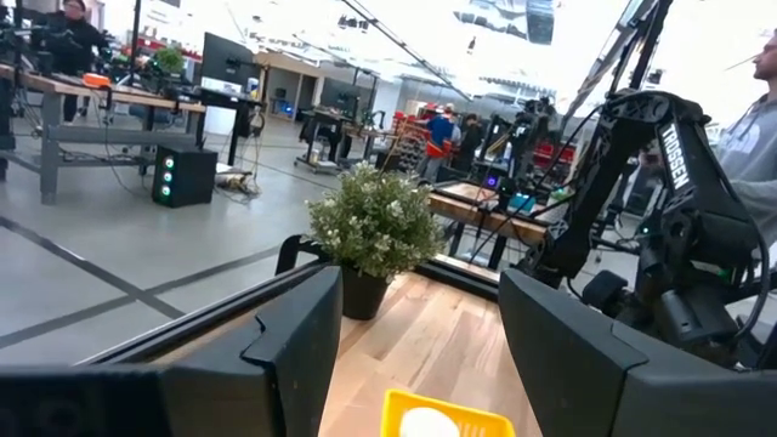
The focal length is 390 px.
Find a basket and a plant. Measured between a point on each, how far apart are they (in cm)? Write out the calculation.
Basket: at (406, 399), depth ~ 34.2 cm
Plant: at (376, 228), depth ~ 50.2 cm
Difference across the image ~ 15.0 cm
Depth difference = 50.2 - 34.2 = 16.0 cm
Total distance = sqrt(difference across the image**2 + depth difference**2) = sqrt(15.0**2 + 16.0**2) = 21.9 cm
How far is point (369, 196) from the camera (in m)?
0.508
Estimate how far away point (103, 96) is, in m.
2.552
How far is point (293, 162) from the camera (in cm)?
527.5
